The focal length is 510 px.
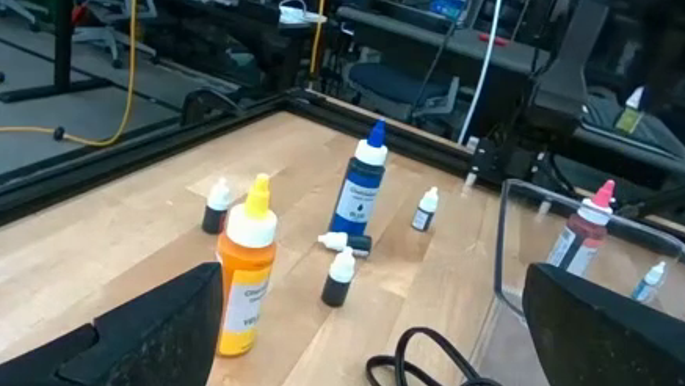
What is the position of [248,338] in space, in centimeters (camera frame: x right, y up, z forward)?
(-6.1, -9.3, 32.3)

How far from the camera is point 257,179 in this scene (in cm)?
29.5

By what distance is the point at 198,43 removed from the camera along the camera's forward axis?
362.0 cm

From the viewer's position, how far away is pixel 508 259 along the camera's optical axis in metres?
0.572

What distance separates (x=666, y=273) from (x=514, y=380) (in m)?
0.381

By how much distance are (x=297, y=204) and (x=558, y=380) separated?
1.513 feet

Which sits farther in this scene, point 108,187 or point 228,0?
point 228,0

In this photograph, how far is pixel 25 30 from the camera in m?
3.545

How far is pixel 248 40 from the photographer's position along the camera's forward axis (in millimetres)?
2275

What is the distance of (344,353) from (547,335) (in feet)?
0.922

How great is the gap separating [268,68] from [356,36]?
1303mm

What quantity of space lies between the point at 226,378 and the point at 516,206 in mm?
544

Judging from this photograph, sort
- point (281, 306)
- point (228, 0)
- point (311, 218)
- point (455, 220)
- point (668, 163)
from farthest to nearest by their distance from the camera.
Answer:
point (228, 0) → point (668, 163) → point (455, 220) → point (311, 218) → point (281, 306)

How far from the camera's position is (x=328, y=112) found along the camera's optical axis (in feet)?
2.761

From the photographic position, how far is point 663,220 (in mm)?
819

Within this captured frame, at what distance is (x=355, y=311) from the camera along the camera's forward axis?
1.337 feet

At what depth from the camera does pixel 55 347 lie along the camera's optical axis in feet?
0.224

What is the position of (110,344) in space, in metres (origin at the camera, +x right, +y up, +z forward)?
(-0.033, -0.021, 0.069)

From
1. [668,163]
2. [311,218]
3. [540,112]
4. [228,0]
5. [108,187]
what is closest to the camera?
[108,187]

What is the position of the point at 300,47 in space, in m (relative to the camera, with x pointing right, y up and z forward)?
(-0.184, 0.619, 2.172)

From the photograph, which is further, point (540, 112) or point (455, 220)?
point (540, 112)

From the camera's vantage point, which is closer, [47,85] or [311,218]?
[311,218]

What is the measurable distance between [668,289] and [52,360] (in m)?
0.703
